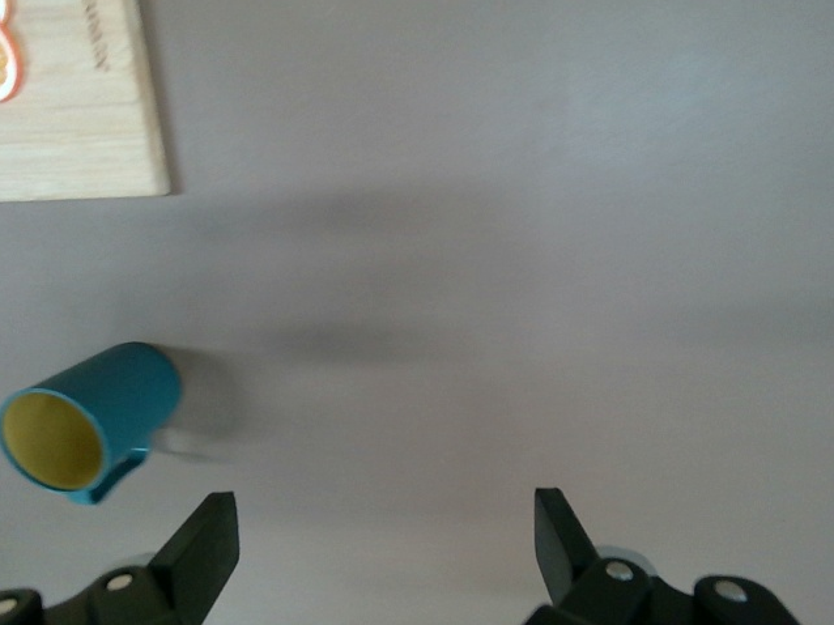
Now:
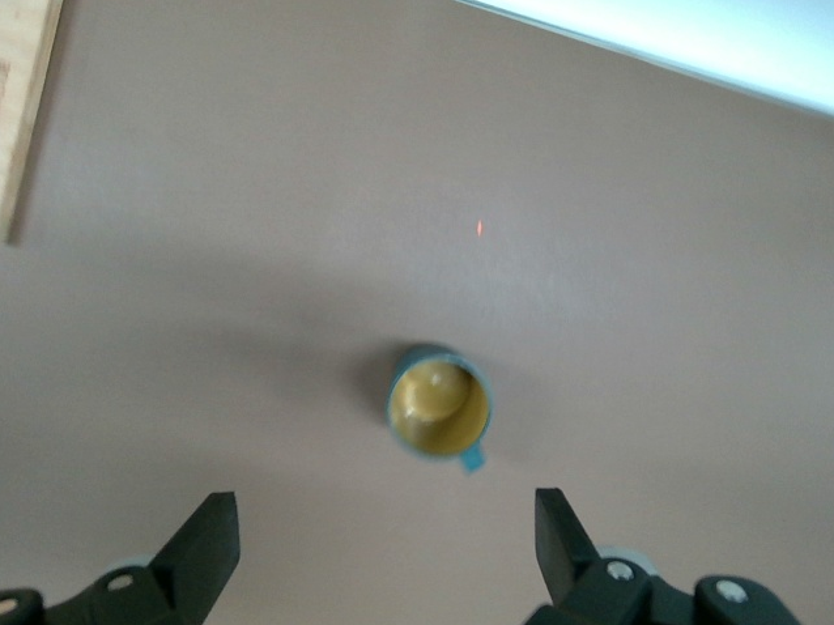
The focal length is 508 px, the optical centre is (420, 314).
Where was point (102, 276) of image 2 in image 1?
[287, 195]
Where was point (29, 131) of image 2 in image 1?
[140, 40]
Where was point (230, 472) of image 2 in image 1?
[513, 384]
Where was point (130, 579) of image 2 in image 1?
on the gripper
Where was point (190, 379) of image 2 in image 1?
[431, 288]
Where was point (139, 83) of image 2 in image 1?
out of view
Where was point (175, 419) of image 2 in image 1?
[429, 340]
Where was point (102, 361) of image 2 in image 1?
[323, 298]
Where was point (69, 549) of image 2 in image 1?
[361, 506]
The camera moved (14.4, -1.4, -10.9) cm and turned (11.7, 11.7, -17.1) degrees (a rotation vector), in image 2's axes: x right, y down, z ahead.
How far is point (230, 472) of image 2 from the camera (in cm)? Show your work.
In image 1: (513, 384)
Lens distortion: small
Without the rotation = (513, 384) rotated by (-11.7, -11.7, 17.1) degrees = (370, 502)
Disparity in x = 370 − 230 = 140 px
Pixels from centre = 370 − 420 = -50 px
Depth = (focal length × move right − pixels from centre × move ahead) ÷ disparity = (508 × 14.4 − (-50) × (-10.9)) ÷ 140 = (7315.2 − 545) ÷ 140 = 6770.2 ÷ 140 = 48.4 cm
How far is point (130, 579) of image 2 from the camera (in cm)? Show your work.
In image 1: it moves with the camera, so can't triangulate
Depth ≈ 10.4 cm
